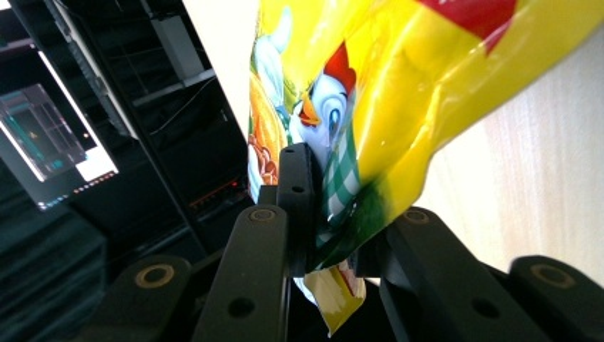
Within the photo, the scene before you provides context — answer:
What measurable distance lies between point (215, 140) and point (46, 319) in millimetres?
1704

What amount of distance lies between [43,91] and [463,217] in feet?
6.081

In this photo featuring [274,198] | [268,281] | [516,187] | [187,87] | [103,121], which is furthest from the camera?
[187,87]

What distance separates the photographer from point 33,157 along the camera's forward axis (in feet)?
4.803

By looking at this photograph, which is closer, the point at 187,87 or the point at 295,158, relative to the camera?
the point at 295,158

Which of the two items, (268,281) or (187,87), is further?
(187,87)

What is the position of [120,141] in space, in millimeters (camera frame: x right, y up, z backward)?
(-1034, 169, -1753)

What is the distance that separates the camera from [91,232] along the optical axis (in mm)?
2149

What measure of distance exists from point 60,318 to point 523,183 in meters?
2.849

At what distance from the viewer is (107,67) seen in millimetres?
1095

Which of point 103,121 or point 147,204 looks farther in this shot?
point 147,204

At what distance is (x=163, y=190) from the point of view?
1.976m

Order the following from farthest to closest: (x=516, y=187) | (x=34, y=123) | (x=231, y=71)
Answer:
(x=34, y=123)
(x=231, y=71)
(x=516, y=187)

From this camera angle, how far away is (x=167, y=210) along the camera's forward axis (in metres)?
2.183

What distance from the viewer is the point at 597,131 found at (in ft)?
0.519

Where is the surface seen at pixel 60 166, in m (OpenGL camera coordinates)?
(-1.186, 0.026, -1.507)

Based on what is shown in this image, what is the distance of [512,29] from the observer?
0.048 m

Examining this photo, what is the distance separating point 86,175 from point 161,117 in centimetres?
55.0

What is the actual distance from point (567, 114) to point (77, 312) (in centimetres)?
286.6

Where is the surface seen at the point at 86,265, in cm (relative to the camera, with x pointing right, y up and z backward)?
(-152.5, -66.8, -216.9)

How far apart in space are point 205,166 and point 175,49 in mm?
740

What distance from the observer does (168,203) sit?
2131 mm

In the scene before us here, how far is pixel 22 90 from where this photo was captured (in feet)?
4.648
